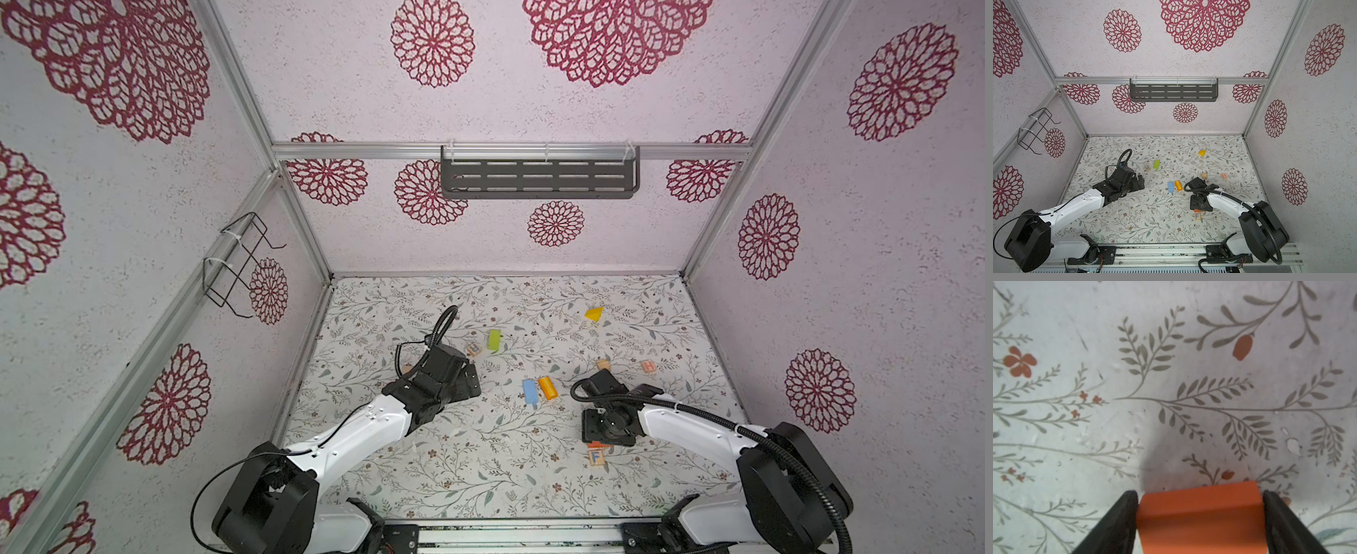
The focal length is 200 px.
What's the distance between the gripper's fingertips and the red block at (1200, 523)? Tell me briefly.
8 millimetres from the fingertips.
